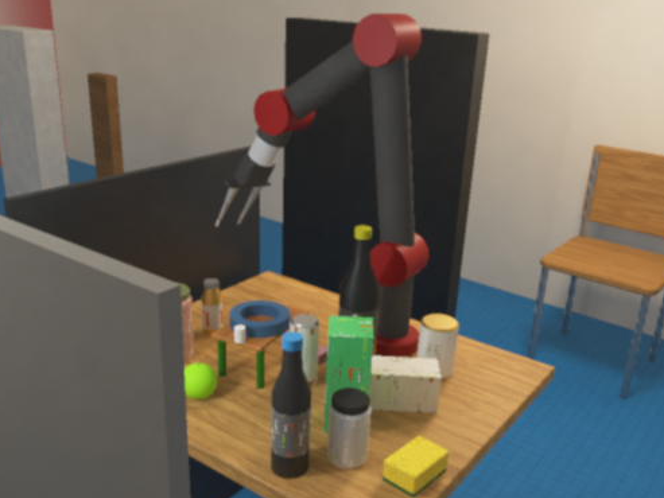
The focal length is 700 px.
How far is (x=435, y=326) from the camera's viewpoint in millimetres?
1330

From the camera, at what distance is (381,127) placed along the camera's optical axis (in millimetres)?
1311

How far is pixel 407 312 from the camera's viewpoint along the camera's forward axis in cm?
142.8

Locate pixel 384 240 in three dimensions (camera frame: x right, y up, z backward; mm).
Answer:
(104, 17, -1379)

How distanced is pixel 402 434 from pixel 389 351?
0.259 m

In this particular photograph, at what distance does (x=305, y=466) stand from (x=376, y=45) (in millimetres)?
734

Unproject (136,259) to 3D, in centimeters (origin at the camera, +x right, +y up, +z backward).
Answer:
(-42.4, -2.2, -152.4)

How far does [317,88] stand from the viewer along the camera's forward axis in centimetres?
138.1

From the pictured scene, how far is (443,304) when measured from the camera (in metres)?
2.384

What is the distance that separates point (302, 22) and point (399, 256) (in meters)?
1.363

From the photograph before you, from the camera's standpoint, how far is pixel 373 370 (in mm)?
1234

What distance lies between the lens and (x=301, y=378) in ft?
3.345

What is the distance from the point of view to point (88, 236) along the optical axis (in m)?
1.409

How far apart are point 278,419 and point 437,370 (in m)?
0.344

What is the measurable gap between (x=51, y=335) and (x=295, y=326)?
72.1 cm

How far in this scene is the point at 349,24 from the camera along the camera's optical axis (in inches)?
91.53

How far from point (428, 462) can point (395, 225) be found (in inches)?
18.92

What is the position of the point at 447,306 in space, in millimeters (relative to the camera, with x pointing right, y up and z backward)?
(397, -196, -2381)
